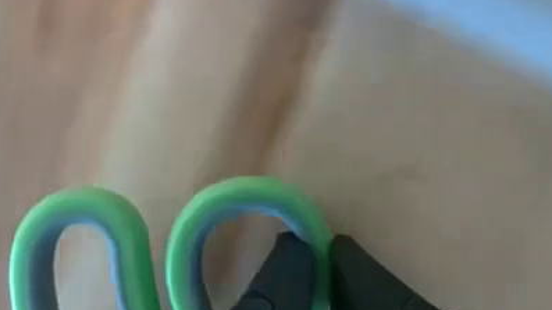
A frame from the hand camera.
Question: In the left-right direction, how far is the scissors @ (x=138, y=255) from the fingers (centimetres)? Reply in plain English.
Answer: The left/right displacement of the scissors @ (x=138, y=255) relative to the tool tip is 4.4 cm left.

